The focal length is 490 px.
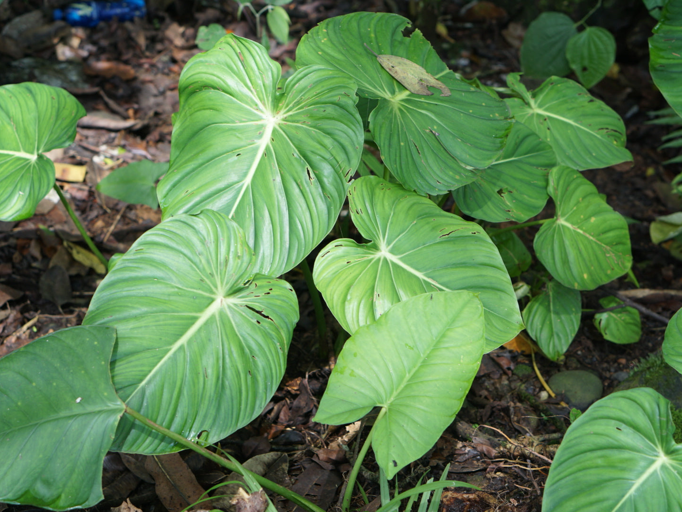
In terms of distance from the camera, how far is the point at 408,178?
147cm

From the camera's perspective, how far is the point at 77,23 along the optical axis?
3337 millimetres

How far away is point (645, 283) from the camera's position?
231 cm

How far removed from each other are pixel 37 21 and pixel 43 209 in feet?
5.42

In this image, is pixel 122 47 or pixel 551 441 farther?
pixel 122 47

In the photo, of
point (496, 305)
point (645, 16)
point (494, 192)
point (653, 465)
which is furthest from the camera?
point (645, 16)

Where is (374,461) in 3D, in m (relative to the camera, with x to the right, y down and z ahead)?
(0.10, 0.63, 1.50)

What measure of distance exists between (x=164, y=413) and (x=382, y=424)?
0.51 meters

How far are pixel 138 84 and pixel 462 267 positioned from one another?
8.75 feet

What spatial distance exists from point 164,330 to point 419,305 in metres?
0.62

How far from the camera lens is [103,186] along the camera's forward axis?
2.08 metres

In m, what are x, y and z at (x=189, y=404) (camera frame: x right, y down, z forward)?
(-0.35, 0.35, 1.15)

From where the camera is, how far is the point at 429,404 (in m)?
1.12

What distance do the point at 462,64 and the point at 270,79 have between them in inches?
92.1

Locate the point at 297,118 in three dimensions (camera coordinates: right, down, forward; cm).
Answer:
(-13, -40, 143)

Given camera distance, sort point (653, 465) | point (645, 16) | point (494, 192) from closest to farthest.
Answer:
point (653, 465) → point (494, 192) → point (645, 16)

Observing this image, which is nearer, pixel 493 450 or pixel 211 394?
pixel 211 394

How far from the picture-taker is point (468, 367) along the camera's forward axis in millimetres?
1124

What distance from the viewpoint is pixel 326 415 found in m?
1.10

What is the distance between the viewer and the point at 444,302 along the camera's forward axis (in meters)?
1.19

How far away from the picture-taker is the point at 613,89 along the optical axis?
3238 millimetres

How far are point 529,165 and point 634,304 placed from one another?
703 mm

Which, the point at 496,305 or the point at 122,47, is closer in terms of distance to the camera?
the point at 496,305
